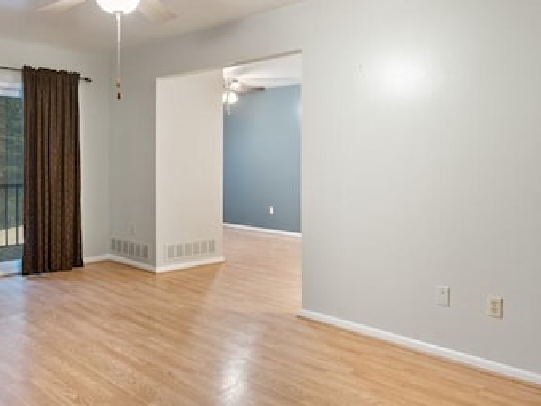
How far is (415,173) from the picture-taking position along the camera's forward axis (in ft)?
11.1

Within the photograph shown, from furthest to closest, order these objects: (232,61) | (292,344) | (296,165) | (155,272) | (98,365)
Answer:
(296,165), (155,272), (232,61), (292,344), (98,365)

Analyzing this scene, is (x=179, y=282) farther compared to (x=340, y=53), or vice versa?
(x=179, y=282)

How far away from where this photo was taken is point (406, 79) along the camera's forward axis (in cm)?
338

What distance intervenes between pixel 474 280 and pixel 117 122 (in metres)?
4.08

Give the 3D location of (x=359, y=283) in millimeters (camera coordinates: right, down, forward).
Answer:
(605, 560, 3702)

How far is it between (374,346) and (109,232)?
3523 mm

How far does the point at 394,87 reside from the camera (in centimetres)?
343

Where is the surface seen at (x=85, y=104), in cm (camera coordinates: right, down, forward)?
(-218, -115, 543)

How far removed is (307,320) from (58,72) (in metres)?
3.60

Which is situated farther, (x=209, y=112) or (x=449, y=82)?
(x=209, y=112)

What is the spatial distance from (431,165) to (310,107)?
100cm

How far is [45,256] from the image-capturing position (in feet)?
16.3

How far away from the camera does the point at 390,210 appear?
3522 mm

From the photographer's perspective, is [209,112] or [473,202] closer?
[473,202]

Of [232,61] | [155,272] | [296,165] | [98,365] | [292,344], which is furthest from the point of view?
[296,165]

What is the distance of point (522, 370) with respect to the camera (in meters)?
3.08

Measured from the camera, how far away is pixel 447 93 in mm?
3227

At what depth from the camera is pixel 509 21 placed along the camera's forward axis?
9.75 ft

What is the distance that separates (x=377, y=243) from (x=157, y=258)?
2586 mm

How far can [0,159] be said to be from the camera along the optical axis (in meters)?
4.83

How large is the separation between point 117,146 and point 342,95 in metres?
3.05

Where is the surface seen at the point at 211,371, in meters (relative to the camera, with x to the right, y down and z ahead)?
(-0.36, 0.97, 2.90)
